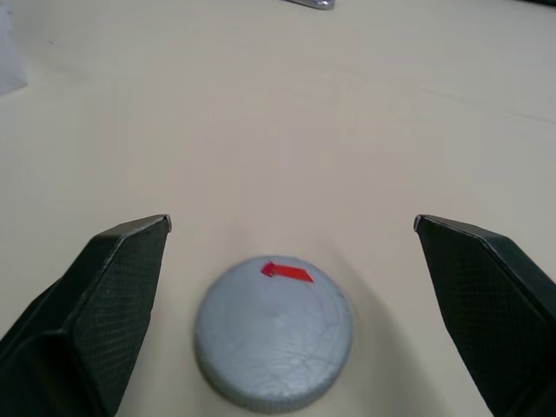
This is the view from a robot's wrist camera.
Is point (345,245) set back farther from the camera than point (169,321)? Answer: yes
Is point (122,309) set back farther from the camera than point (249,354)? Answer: no
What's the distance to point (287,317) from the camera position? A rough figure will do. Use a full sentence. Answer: Relative to the camera, point (287,317) sits at a depth of 10cm.
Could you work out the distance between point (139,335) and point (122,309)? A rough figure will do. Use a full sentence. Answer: The Euclidean distance from point (139,335) to point (122,309) measures 1cm.
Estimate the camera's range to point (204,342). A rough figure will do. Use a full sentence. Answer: The image puts point (204,342) at a depth of 9cm.
